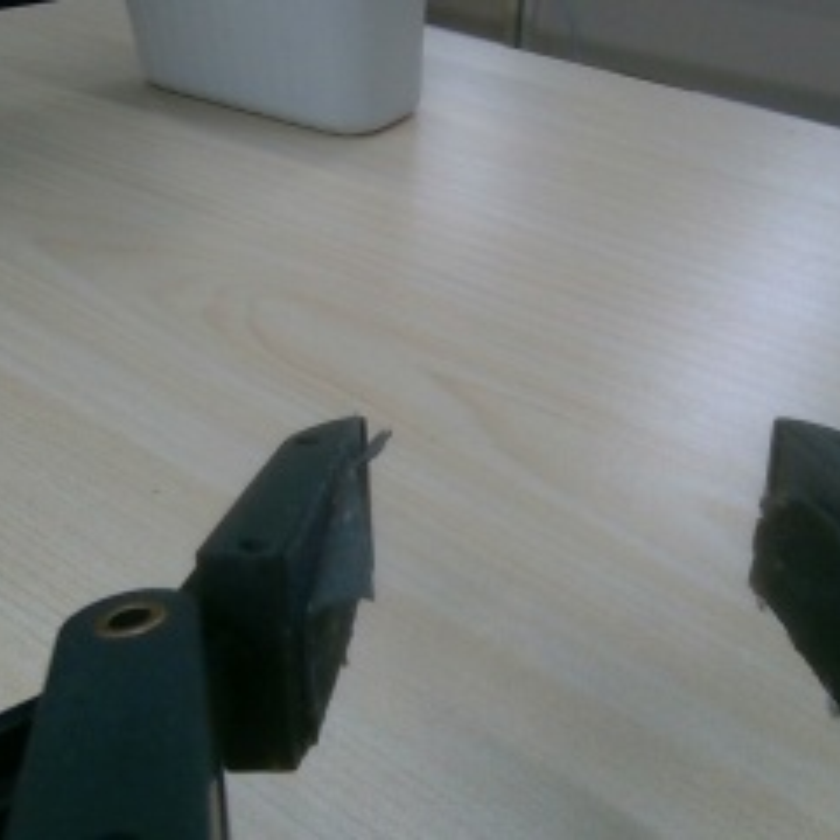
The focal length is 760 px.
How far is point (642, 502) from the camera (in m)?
0.193
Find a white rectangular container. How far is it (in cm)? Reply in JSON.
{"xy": [313, 61], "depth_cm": 34.1}
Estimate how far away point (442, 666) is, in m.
0.153
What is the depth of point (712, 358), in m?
0.245
